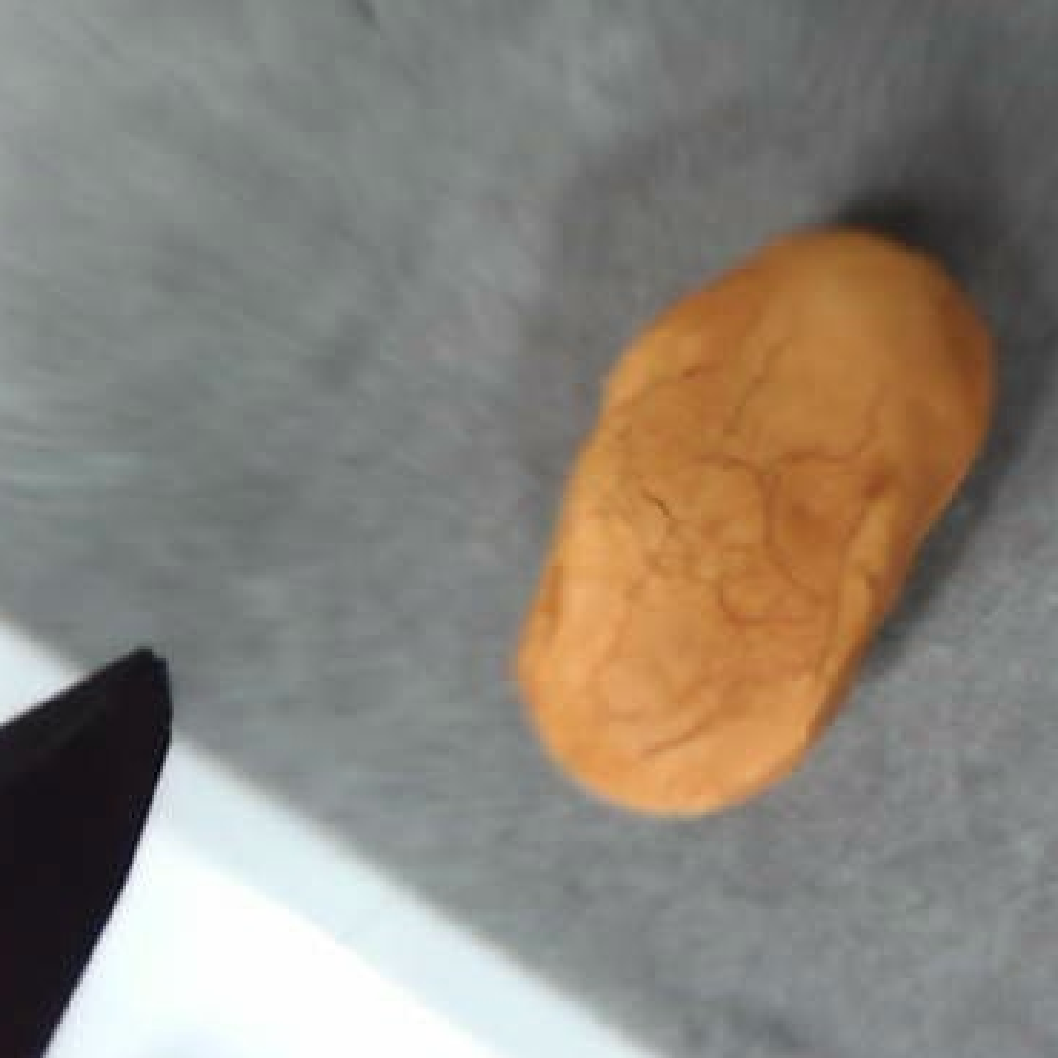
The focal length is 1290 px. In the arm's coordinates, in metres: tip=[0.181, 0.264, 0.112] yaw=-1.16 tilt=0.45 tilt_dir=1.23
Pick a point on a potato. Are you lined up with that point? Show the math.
Potato: at (784, 441)
Going straight down, the gripper lands at: (764, 575)
Error right in the picture ≈ 0.002 m
Error up in the picture ≈ 0.018 m
Picture right, in the arm's axes = (cos(yaw), sin(yaw)) = (cos(-1.16), sin(-1.16)) = (0.399, -0.917)
Picture up, in the arm's axes = (-sin(yaw), cos(yaw)) = (0.917, 0.399)
Move = error right · picture right + error up · picture up = 0.002 · (0.399, -0.917) + 0.018 · (0.917, 0.399) = (0.017, 0.005) m
Goal = tip + move = (0.181, 0.264) + (0.017, 0.005) = (0.198, 0.269) m
Length of the move = √(0.017² + 0.005²) = 0.018 m
Lined up (within 0.02 m)? 0.018 < 0.02, so yes
